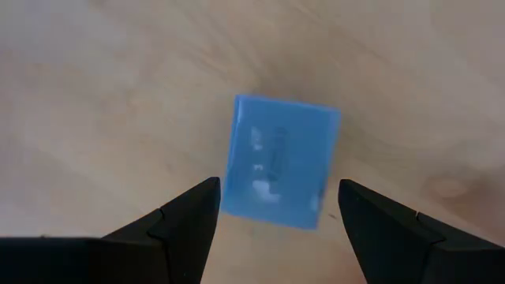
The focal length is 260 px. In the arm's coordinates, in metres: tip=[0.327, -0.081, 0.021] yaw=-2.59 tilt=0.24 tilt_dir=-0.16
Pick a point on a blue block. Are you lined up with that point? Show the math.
Blue block: at (281, 161)
Spot straight below the gripper: (278, 188)
Gap right in the picture ≈ 0.001 m
Gap up in the picture ≈ 0.013 m
Picture right, in the arm's axes = (cos(yaw), sin(yaw)) = (cos(-2.59), sin(-2.59)) = (-0.852, -0.524)
Picture up, in the arm's axes = (-sin(yaw), cos(yaw)) = (0.524, -0.852)
Move = gap right × picture right + gap up × picture up = 0.001 × (-0.852, -0.524) + 0.013 × (0.524, -0.852) = (0.006, -0.012) m
Goal = tip + move = (0.327, -0.081) + (0.006, -0.012) = (0.333, -0.093) m
Length of the move = √(0.006² + (-0.012)²) = 0.013 m
Lined up (within 0.02 m)? 0.013 < 0.02, so yes
